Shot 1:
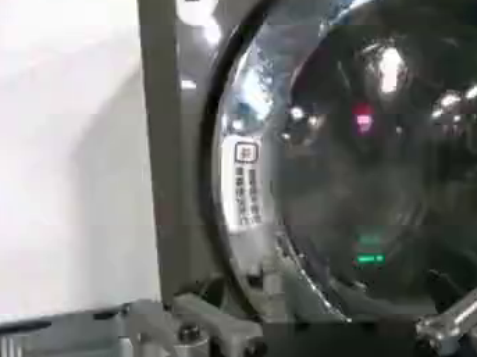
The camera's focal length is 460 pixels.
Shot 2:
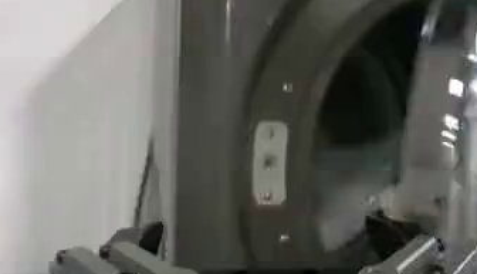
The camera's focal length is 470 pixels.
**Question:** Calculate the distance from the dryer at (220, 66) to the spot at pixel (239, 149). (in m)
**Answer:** 0.085

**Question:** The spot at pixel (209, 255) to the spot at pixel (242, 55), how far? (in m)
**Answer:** 0.198

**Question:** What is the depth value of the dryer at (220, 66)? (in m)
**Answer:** 0.460

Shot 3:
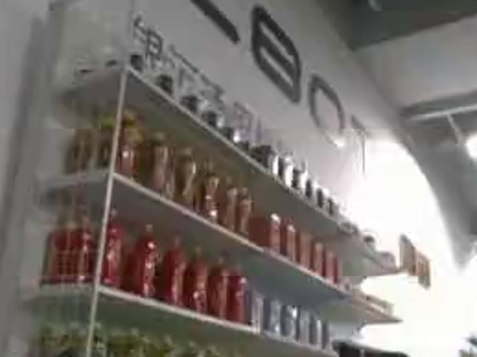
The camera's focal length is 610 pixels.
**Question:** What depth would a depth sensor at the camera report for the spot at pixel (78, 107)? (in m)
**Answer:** 1.858

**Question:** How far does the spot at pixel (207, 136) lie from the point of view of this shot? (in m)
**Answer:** 2.102

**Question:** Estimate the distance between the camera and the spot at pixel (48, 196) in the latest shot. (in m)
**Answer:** 1.716

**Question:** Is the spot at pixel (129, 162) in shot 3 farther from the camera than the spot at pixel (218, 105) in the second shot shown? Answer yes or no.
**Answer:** yes

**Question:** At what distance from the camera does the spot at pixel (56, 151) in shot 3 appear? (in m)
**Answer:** 1.801

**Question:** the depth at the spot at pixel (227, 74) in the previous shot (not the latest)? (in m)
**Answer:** 0.461

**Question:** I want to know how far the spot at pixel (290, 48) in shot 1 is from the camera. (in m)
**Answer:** 0.539

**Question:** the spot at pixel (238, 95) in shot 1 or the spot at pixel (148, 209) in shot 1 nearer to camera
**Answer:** spot at pixel (238, 95) in shot 1

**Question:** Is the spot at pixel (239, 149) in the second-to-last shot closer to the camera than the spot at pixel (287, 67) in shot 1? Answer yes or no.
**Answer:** yes

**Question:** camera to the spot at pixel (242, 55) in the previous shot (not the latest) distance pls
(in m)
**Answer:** 0.461

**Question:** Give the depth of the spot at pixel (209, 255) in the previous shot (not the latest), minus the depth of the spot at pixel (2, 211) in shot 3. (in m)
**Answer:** -1.200

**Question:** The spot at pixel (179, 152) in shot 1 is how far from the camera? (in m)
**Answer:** 0.540

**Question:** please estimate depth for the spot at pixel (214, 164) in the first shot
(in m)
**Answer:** 0.538

